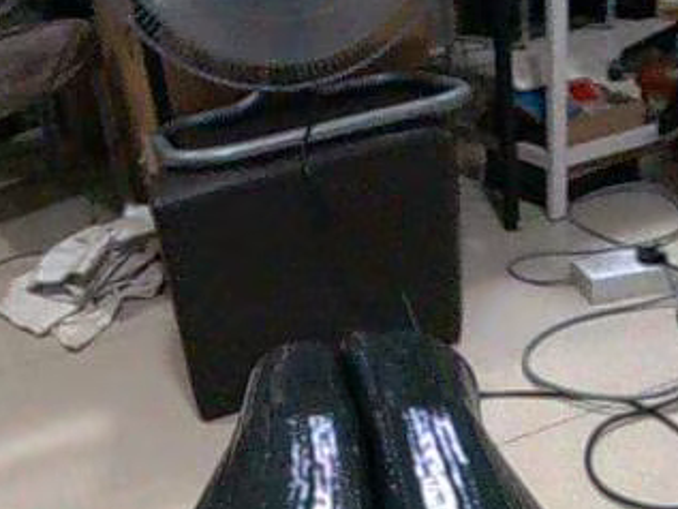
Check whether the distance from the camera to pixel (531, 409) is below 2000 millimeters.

yep

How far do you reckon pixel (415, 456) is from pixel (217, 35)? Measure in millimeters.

Estimated: 994 millimeters.

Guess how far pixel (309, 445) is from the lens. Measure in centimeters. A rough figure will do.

It's 7 centimeters away.

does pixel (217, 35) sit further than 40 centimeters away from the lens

yep

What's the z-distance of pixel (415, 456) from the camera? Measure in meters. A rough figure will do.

Somewhere near 0.07 meters.

